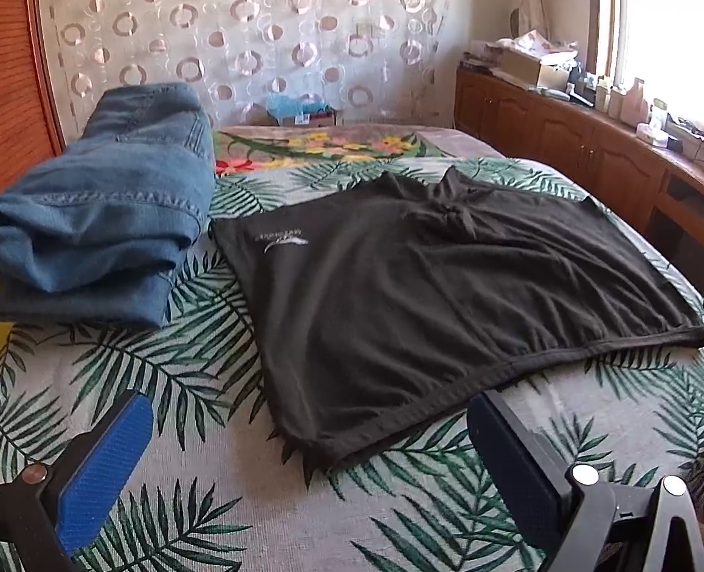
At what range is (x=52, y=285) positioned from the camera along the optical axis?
179mm

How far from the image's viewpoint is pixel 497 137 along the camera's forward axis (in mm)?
1796

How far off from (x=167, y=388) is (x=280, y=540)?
108 millimetres

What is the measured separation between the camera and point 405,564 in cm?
12.7

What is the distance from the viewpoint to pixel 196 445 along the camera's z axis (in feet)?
0.545

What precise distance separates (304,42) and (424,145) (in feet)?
3.273

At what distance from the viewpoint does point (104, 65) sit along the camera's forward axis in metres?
1.406

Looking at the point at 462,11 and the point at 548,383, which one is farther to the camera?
the point at 462,11

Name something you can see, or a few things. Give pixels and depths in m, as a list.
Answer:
- bed (225, 521): 0.137 m

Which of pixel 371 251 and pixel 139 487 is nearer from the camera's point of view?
pixel 139 487

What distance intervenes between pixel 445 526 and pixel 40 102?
4.295 feet

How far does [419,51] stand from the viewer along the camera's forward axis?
1.806 meters

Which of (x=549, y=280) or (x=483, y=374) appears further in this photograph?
(x=549, y=280)

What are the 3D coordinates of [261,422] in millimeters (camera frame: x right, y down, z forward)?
(-46, 71, 181)

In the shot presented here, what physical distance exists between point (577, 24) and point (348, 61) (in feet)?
4.307

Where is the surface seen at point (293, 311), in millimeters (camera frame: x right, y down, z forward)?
(-37, 16, 237)

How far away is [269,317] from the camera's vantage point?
230mm

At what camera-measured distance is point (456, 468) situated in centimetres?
16.6
